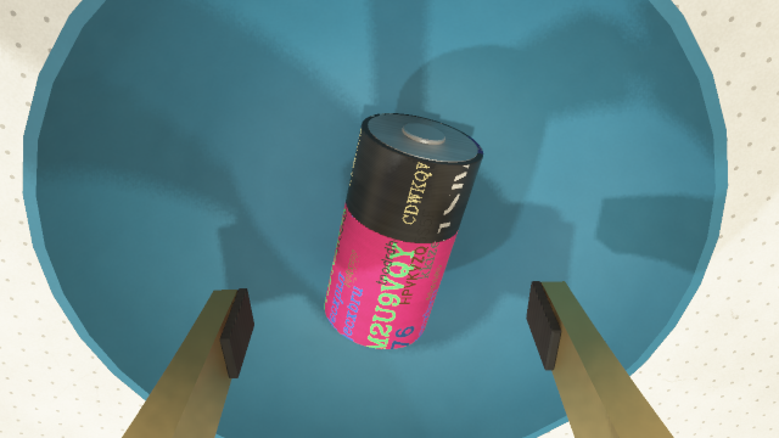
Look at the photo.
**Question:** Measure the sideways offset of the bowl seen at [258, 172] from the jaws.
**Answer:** Left 4.0 cm

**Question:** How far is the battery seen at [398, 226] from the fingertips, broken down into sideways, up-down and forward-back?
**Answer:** Right 0.2 cm, up 2.7 cm, back 0.3 cm

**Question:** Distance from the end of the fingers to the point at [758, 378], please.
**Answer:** 17.5 cm

